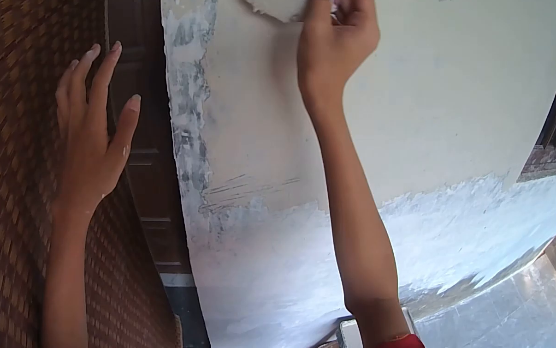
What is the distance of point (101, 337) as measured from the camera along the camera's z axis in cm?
37.9

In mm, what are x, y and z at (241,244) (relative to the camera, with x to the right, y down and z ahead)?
(-71, 141, 551)

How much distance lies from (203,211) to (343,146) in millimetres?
294

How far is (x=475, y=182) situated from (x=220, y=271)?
0.653m

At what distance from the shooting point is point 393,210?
1.865 ft

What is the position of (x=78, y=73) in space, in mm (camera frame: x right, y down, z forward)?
(-195, -98, 216)

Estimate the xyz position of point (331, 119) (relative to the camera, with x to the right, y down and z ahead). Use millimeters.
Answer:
(49, -49, 253)

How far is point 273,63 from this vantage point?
0.319 meters

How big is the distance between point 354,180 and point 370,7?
0.163 m

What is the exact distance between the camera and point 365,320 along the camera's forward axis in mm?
281

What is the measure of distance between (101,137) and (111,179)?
0.044 metres

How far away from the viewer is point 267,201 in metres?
0.480

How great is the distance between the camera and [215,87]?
33.1 cm

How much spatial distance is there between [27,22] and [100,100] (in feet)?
0.382

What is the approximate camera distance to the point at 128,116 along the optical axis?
0.248 m

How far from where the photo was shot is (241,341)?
1027mm

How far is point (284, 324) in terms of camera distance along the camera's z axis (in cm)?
93.8
